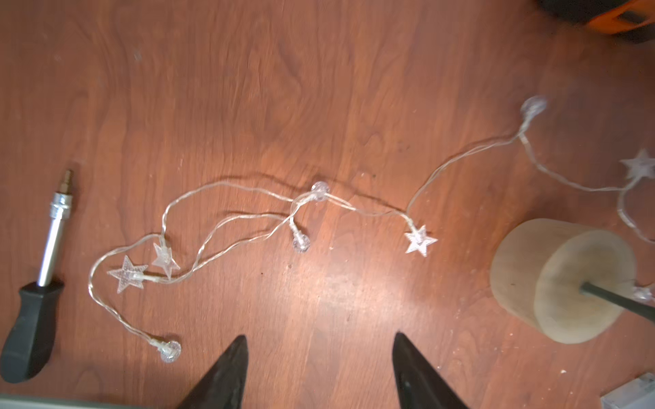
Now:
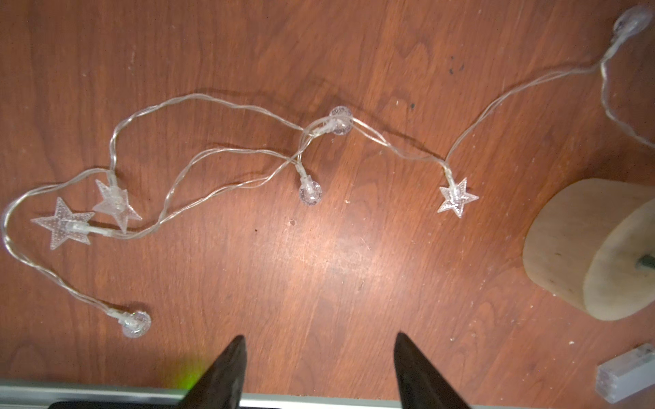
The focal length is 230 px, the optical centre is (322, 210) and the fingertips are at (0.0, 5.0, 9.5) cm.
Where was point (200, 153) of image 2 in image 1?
[222, 220]
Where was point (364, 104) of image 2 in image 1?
[338, 177]
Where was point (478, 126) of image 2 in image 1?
[429, 186]
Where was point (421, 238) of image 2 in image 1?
[395, 274]
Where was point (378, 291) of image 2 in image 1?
[364, 321]
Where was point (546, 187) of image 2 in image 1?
[498, 227]
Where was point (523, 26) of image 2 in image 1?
[450, 116]
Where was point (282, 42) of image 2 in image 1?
[278, 144]
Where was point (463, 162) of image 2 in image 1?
[421, 213]
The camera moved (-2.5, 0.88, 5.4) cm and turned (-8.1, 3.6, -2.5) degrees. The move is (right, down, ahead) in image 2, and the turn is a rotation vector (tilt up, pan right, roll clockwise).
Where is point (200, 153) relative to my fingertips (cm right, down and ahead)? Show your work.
Same point in image 1: (222, 220)
Lens distortion: small, but non-square pixels can throw off triangulation
Depth by eye ≈ 14.1 cm
Right of the camera ≈ -7.5 cm
Down from the camera ≈ -3.3 cm
From the fingertips = (right, down, depth) - fingertips = (-7.5, -3.3, 14.1) - (0.0, 5.0, 9.5) = (-7.5, -8.3, 4.6) cm
Is that point where the fingertips would close? no
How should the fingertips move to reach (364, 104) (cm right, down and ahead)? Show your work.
Same point in image 1: (338, 177)
Lens distortion: small
Without the rotation = (338, 177) rotated by (8.1, -3.6, 2.5) degrees = (326, 143)
Disparity in y = 143 - 104 = 39 px
Pixels from centre = 143 - 210 = -67 px
Depth = (focal length · move down - pixels from centre · move ahead) / disparity = (230 · 0.88 - (-67) · 5.4) / 39 = (202.4 - (-361.8)) / 39 = 564.2 / 39 = 14.5 cm
Right of the camera ≈ 2.7 cm
Down from the camera ≈ -6.3 cm
From the fingertips = (right, down, depth) - fingertips = (2.7, -6.3, 14.5) - (0.0, 5.0, 9.5) = (2.7, -11.3, 5.0) cm
Is that point where the fingertips would close? no
